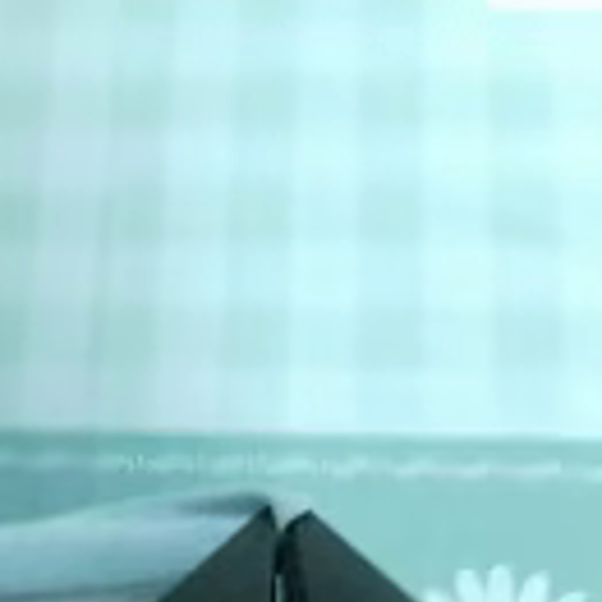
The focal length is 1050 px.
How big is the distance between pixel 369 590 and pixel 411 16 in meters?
0.564

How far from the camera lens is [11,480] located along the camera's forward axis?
23.38 inches

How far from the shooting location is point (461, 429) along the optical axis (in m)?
0.587

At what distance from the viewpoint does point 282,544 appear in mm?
176

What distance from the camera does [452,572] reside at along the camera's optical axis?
0.565 metres

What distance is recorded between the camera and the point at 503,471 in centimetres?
57.9

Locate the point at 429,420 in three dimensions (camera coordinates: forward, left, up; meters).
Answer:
(0.590, -0.072, -0.067)

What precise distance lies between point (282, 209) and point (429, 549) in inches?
8.50

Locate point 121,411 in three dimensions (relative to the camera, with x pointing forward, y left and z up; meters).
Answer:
(0.602, 0.103, -0.064)

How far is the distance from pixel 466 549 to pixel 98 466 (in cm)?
21.0

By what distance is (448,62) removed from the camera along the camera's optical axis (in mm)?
658

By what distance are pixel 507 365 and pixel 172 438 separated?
19.4 cm

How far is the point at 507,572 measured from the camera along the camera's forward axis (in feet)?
1.846

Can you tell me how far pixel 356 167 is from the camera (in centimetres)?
63.9

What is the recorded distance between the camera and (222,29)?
674 millimetres

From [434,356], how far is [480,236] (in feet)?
0.256

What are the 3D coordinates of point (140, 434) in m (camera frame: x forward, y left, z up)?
(0.597, 0.092, -0.076)

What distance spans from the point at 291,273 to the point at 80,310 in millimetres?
127
